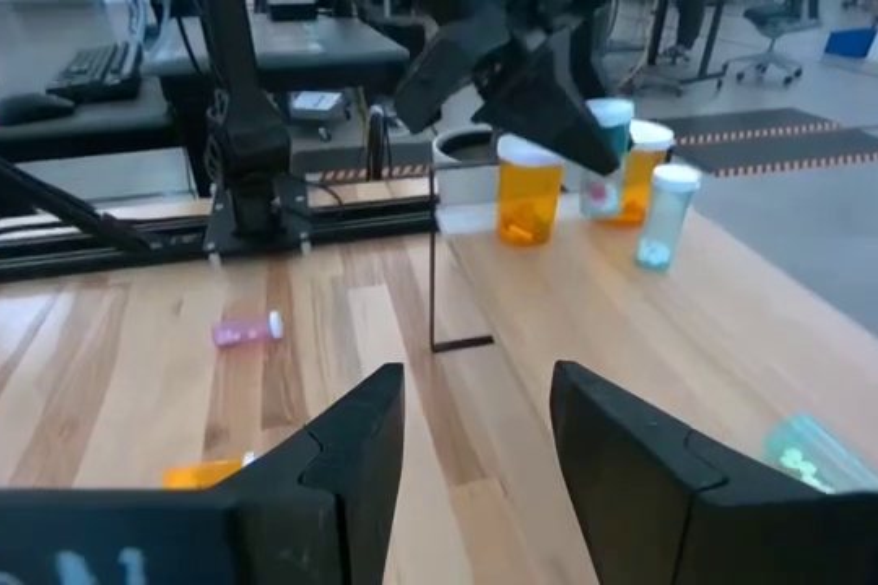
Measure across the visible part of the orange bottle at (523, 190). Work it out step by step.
Real size ≈ 4.1 cm
Endpoints: (496, 190), (560, 190)
Size in the image = 560 - 496 = 64 px
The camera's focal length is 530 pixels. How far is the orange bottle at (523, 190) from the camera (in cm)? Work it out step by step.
Distance from the camera = focal length * real size / size in the image = 530 * 4.1 / 64 = 34.0 cm
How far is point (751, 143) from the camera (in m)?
3.261
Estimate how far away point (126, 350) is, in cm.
49.8
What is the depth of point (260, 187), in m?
0.611
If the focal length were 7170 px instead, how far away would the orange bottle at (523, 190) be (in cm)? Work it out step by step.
Distance from the camera = focal length * real size / size in the image = 7170 * 4.1 / 64 = 459.3 cm
